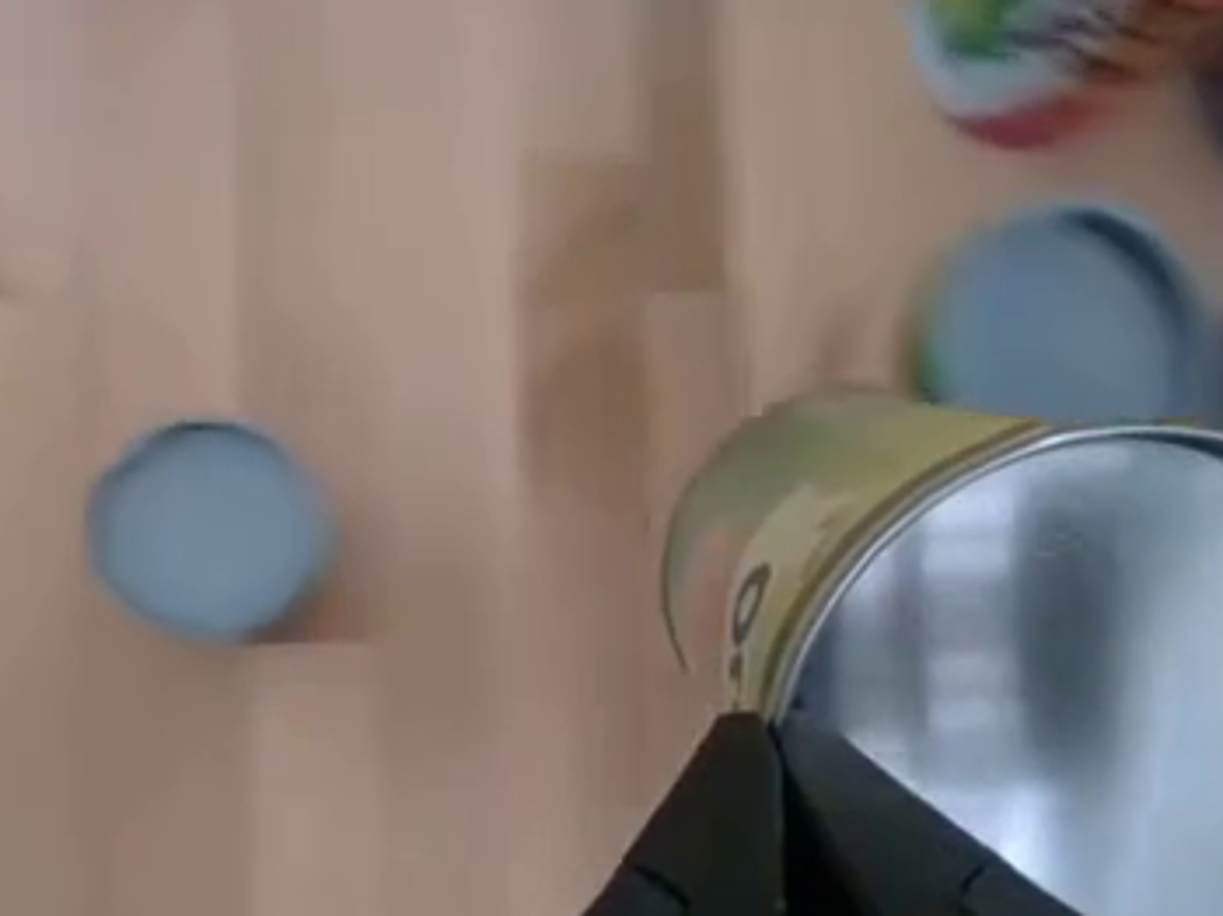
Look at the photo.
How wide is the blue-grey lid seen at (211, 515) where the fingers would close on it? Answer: 6.3cm.
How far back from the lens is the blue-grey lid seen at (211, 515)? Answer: 32.5cm.
